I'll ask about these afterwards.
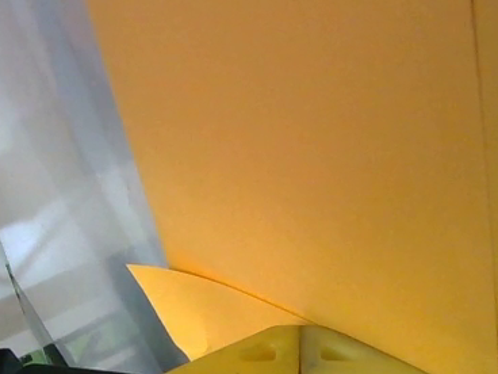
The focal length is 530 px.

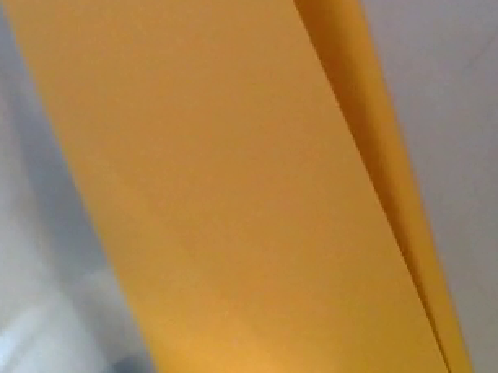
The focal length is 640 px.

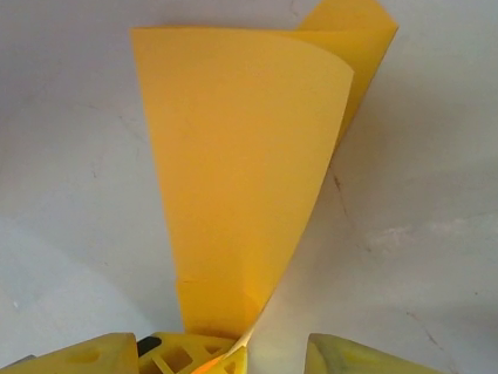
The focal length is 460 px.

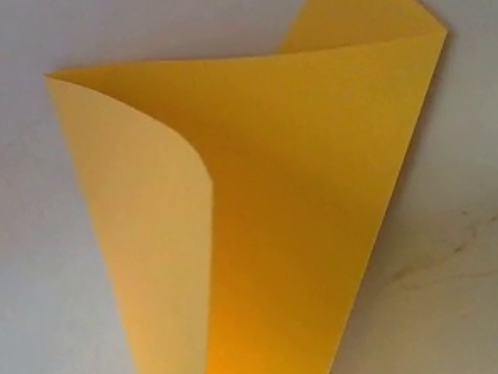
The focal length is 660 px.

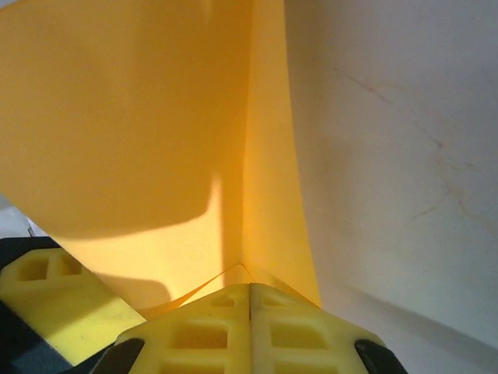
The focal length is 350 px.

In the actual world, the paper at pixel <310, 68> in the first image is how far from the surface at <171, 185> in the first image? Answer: I get 5.8cm.
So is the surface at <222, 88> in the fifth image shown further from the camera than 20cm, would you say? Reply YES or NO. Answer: NO
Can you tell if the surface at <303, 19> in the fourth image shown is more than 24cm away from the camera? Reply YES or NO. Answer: NO
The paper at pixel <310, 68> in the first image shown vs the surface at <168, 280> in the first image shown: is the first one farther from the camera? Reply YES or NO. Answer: NO
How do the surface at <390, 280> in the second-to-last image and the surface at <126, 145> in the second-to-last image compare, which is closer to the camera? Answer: The surface at <390, 280> in the second-to-last image is nearer.
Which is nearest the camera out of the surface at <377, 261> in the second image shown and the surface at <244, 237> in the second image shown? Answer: The surface at <377, 261> in the second image shown is in front.
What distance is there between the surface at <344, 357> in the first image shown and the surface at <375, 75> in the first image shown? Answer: Close to 4.4cm.
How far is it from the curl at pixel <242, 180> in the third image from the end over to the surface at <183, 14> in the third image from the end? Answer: ~5.7cm
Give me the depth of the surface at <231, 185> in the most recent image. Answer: The depth is 11.0cm.
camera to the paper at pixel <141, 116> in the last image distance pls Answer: It's about 8.3cm away.
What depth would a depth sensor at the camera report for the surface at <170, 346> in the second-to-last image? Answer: I'd estimate 15.9cm.
